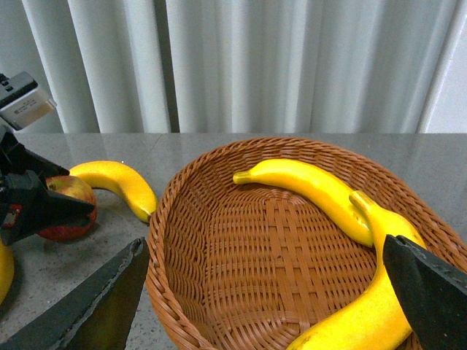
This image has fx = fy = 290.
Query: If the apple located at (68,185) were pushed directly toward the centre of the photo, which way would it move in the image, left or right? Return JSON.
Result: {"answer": "right"}
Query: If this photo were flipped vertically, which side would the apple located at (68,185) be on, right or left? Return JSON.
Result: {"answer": "left"}
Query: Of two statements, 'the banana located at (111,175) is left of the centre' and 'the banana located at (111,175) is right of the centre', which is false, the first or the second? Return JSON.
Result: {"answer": "the second"}
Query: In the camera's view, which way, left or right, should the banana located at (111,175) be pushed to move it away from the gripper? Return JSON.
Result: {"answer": "left"}
